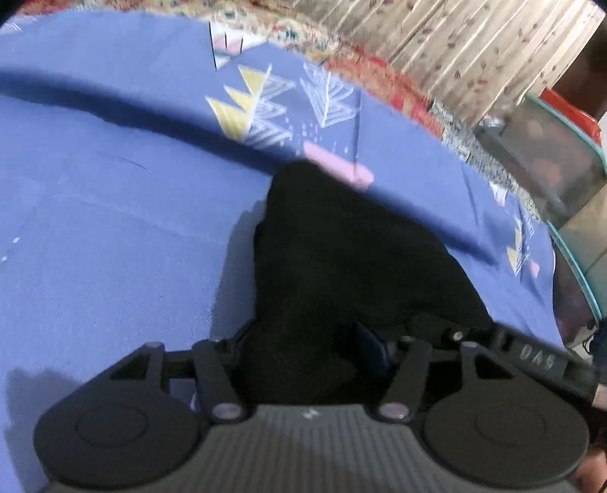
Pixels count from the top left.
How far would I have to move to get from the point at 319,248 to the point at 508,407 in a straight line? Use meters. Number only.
0.135

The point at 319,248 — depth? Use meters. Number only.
0.170

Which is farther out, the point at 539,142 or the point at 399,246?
point at 539,142

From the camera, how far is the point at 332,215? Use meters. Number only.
0.192

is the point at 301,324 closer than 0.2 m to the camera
Yep.

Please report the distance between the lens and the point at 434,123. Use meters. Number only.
0.466

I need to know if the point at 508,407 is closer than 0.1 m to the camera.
Yep.

